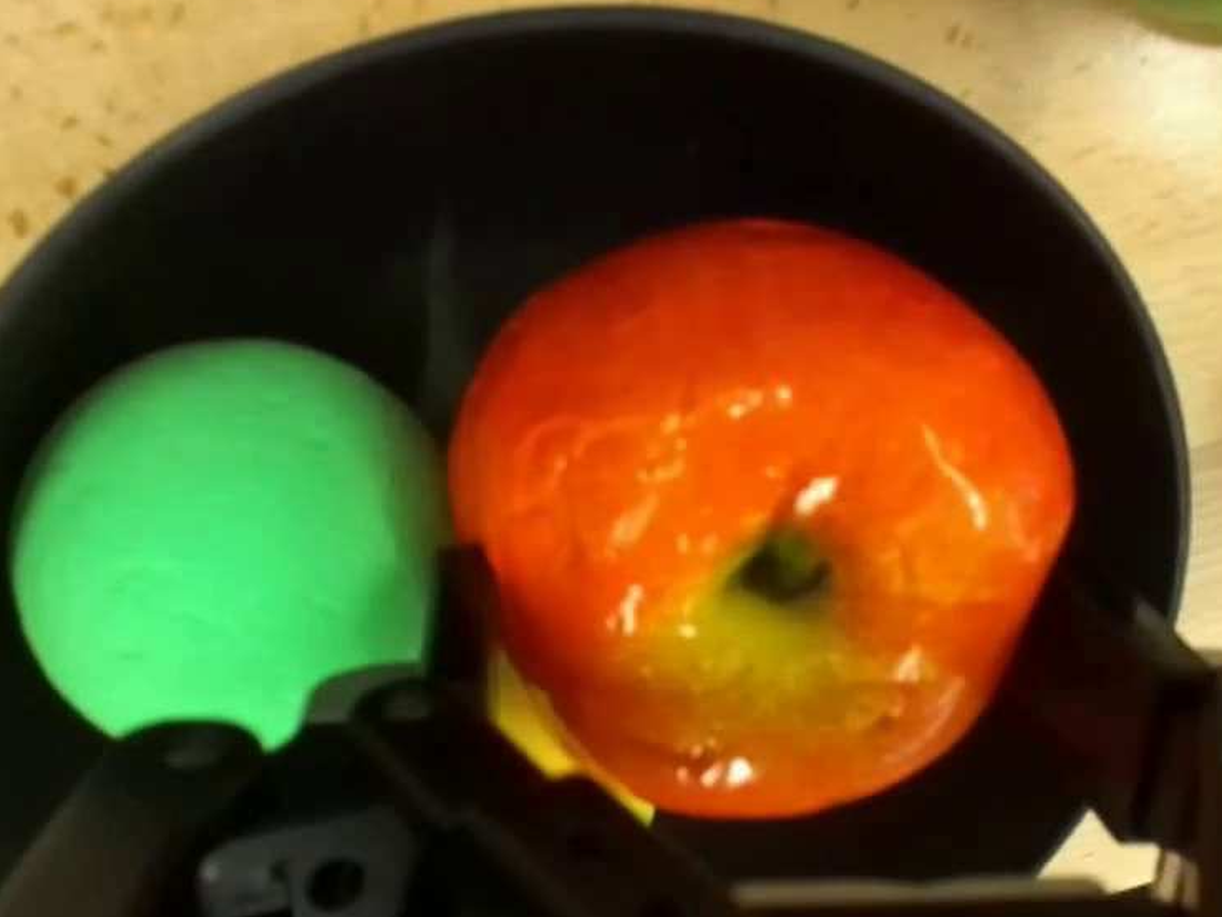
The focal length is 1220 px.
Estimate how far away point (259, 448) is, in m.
0.145
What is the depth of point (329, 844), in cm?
11.3
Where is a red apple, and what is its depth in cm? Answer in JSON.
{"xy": [755, 403], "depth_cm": 13.6}
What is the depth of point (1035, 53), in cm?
18.7
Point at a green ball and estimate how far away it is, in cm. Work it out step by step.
Pixel: (226, 529)
Opposite edges: (12, 527), (432, 554)
Apparent size = √((432 − 12)² + (554 − 527)²) = 421 px
Actual size ≈ 5.2 cm
Distance = focal length × actual size ÷ apparent size = 1220 × 5.2 ÷ 421 = 15.1 cm
